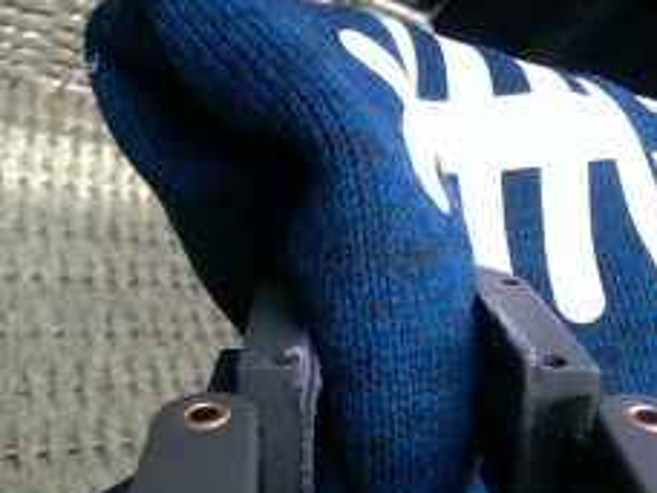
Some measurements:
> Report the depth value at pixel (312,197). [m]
The camera is separated from pixel (312,197) by 0.083 m.
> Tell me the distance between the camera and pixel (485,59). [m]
Pixel (485,59) lies at roughly 0.134 m from the camera.
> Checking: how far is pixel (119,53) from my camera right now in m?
The distance from the camera to pixel (119,53) comes out to 0.096 m.
